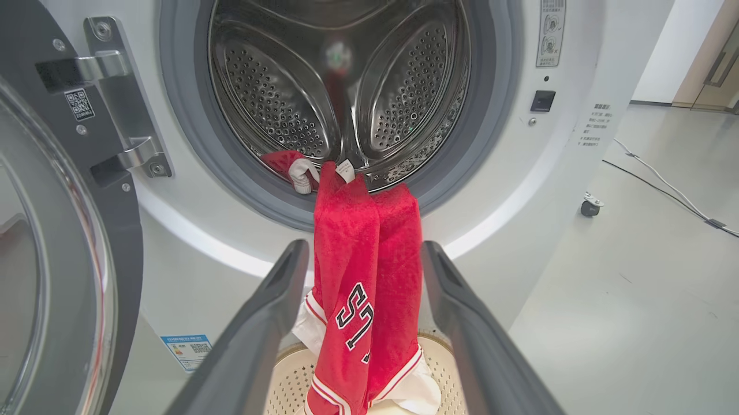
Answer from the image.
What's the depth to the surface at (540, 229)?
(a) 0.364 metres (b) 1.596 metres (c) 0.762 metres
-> (a) 0.364 metres
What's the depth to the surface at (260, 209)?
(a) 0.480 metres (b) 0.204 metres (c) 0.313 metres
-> (c) 0.313 metres
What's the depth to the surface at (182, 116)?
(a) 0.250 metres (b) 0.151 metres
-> (a) 0.250 metres
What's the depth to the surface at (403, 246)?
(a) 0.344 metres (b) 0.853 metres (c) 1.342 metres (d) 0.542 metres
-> (a) 0.344 metres
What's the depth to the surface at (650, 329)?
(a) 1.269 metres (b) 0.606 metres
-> (b) 0.606 metres
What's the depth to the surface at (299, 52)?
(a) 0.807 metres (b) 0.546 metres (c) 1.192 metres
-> (b) 0.546 metres
